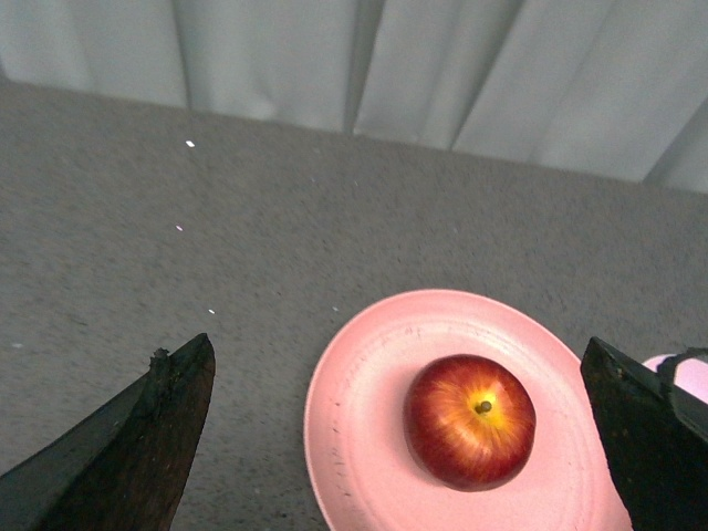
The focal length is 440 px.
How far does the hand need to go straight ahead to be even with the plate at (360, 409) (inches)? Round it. Roughly 6 in ahead of the tips.
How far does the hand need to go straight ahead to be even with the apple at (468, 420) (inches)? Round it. Roughly 4 in ahead of the tips.
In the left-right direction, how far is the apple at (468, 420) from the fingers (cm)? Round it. About 6 cm to the right, I think.
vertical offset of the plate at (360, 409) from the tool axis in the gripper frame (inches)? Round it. You'd move 7 in down.
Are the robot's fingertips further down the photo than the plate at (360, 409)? No.
